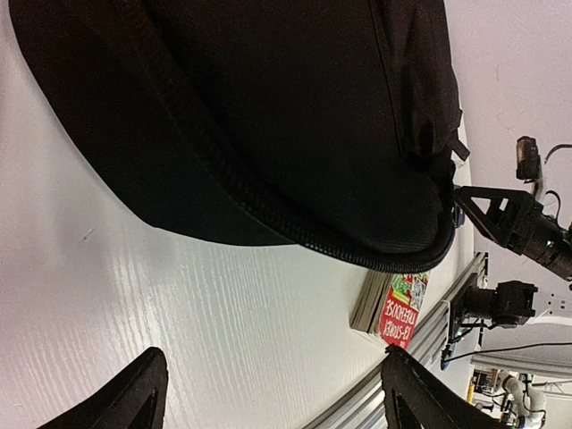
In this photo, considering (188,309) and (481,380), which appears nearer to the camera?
(188,309)

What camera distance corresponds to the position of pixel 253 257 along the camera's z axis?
209mm

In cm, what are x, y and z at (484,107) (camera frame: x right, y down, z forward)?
(50.4, -24.7, 59.7)

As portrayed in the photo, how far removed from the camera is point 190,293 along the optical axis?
0.177 meters

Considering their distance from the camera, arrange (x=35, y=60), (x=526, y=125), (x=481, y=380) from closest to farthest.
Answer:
(x=35, y=60)
(x=526, y=125)
(x=481, y=380)

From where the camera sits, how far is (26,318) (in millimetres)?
111

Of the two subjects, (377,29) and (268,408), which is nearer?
(377,29)

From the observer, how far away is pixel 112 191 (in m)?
0.147

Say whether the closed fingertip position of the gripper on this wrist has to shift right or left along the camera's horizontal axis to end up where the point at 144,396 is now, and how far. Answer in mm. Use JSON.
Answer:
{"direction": "left", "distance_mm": 40}

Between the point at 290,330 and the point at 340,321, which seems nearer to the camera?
the point at 290,330

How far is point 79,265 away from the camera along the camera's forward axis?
13.4 cm

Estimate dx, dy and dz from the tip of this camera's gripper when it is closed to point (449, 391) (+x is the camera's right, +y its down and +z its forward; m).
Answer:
(0.044, -0.004, -0.033)

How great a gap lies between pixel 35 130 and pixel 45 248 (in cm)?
6.0

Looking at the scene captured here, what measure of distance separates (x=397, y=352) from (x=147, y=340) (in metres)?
0.138

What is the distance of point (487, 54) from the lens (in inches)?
22.18

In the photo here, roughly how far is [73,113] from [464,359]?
0.874 meters

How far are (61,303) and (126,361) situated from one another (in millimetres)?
51

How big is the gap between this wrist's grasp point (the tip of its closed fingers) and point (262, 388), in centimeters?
14.6

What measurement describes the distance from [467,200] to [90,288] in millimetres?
354

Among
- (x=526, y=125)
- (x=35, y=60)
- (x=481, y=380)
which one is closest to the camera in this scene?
(x=35, y=60)

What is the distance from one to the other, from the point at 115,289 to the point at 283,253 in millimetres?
124

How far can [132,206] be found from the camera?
0.153 meters

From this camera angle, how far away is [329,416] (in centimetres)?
25.9

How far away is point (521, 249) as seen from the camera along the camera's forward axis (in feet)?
0.862

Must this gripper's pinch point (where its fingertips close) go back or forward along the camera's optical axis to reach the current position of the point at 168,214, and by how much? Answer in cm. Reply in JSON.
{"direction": "forward", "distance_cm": 6.5}

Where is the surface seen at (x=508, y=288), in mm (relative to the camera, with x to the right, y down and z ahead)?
(442, 152, 454)

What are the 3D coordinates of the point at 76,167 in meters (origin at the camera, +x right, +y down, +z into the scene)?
(-0.105, -0.022, 0.134)
